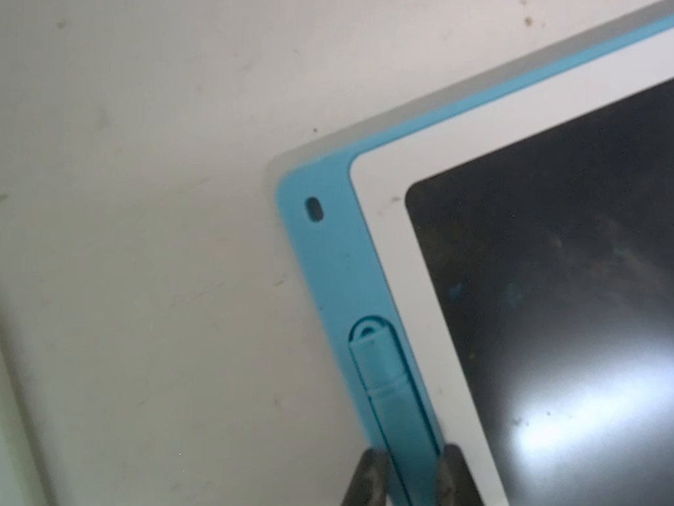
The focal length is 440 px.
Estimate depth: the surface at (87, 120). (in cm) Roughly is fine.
Maybe 9 cm.

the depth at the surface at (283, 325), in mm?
Estimated at 95 mm.

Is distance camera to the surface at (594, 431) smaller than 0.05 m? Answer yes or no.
No

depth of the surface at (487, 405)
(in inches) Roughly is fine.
Its depth is about 4 in.

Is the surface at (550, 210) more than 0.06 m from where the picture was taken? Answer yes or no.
Yes

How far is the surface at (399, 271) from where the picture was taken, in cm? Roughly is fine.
The camera is 9 cm from the surface at (399, 271).

